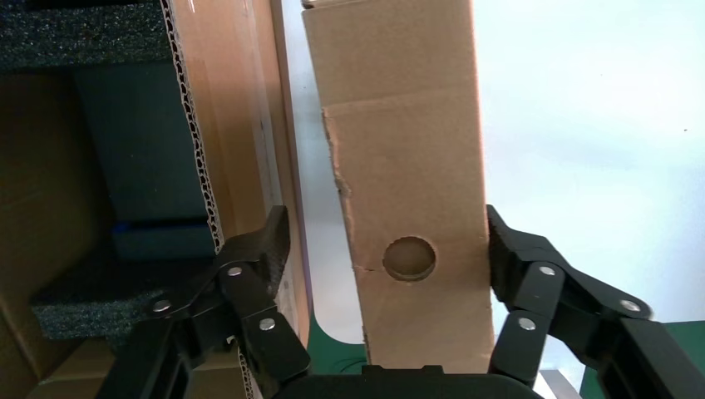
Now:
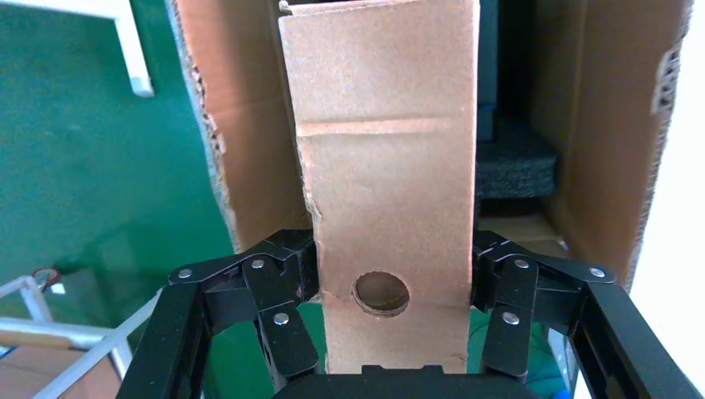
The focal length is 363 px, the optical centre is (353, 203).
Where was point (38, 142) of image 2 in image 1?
out of view
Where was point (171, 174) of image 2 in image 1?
out of view
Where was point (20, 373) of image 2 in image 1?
out of view
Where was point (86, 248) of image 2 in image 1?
out of view
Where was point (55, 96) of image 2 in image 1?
out of view
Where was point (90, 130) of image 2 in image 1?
out of view
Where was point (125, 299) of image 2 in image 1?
out of view
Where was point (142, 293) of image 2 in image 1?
out of view
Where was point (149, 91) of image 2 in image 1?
out of view
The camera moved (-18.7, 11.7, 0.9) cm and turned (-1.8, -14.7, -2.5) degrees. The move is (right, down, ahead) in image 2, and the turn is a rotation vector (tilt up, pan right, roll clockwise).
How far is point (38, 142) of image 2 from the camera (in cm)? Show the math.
Same point in image 1: out of view, so can't triangulate
Estimated depth ~ 136.0 cm
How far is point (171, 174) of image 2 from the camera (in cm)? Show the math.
Same point in image 1: out of view, so can't triangulate
Estimated depth ~ 127.8 cm
